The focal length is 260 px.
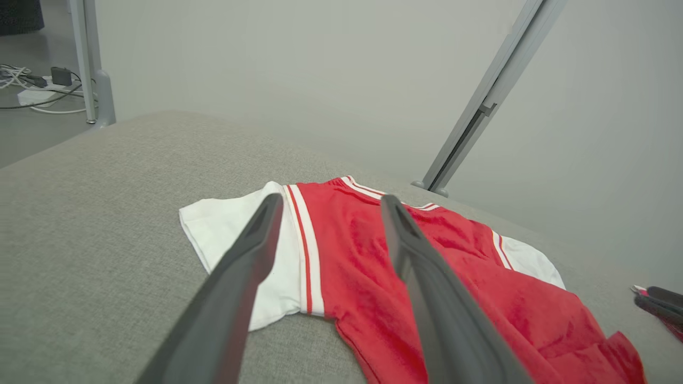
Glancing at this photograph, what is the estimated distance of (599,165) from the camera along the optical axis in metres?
0.643

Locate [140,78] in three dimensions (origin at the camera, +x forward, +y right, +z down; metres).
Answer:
(0.745, -0.587, -0.310)

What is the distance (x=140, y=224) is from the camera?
0.222 meters

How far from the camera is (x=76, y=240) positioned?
0.193 m

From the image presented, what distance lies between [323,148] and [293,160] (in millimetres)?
356

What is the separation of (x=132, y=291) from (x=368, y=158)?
2.063ft

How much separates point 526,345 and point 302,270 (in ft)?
0.653

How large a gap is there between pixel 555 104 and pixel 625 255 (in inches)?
22.46

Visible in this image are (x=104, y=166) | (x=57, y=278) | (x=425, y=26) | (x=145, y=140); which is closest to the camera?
(x=57, y=278)

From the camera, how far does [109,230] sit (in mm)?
209

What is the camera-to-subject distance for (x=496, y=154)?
68.5 centimetres

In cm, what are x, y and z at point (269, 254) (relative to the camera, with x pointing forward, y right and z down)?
(8.1, -2.2, 2.2)

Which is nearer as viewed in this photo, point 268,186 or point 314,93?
point 268,186

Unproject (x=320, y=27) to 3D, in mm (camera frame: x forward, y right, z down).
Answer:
(597, -44, -363)

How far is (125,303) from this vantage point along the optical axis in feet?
0.556

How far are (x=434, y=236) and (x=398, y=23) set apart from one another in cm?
48.9

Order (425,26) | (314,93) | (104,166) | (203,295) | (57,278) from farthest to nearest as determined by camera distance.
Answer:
(314,93) > (425,26) > (104,166) > (57,278) > (203,295)

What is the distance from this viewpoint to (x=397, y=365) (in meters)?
0.182

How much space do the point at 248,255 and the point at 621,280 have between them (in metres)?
0.596

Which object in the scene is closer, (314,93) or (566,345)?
(566,345)

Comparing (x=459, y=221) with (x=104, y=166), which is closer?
(x=104, y=166)

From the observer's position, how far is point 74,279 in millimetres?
171

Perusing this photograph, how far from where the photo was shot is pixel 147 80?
2.441 feet
